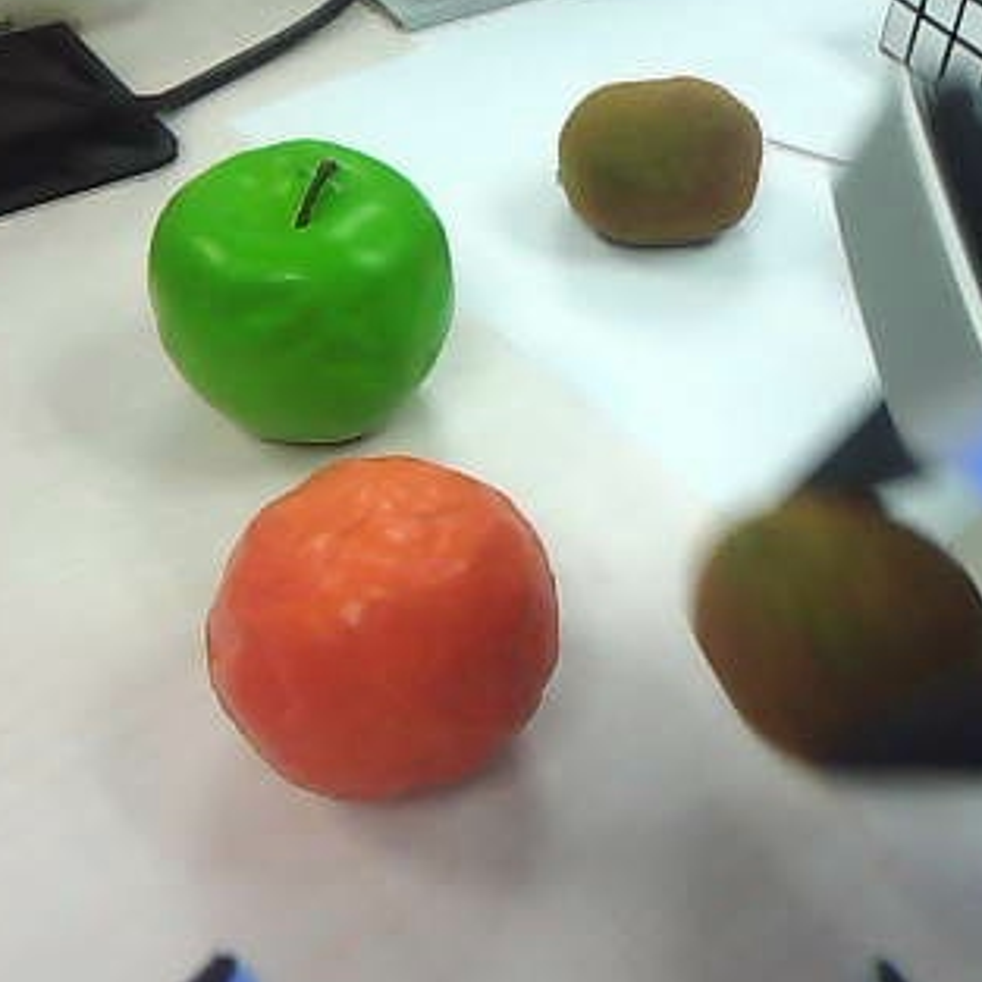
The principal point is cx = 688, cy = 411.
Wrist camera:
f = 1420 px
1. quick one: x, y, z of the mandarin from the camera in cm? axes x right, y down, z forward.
(-6.2, 4.4, 28.8)
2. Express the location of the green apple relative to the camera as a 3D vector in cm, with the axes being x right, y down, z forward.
(-9.9, -3.1, 36.3)
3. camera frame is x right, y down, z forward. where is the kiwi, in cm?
(-0.8, -8.2, 46.4)
